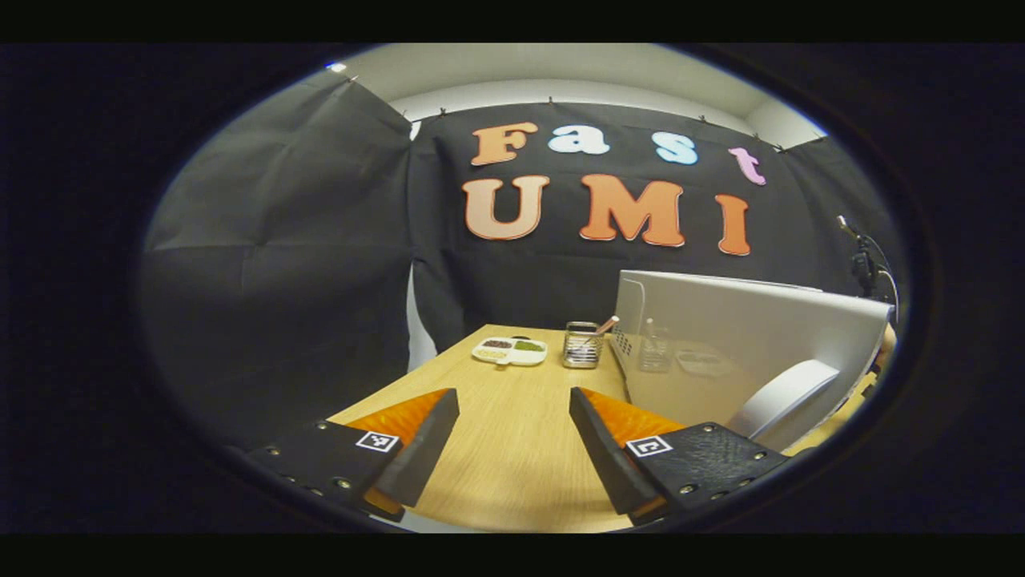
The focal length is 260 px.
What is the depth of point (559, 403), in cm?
39.2
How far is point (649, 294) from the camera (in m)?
0.371
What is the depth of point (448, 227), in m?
0.999
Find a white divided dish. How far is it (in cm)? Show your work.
Location: (492, 351)
Edges: (472, 350), (547, 353)
Span in the image = √((547 − 472)² + (353 − 350)²) = 75 px
Actual span ≈ 18.1 cm
Distance from the camera = focal length × actual span / span in the image = 260 × 18.1 / 75 = 62.7 cm
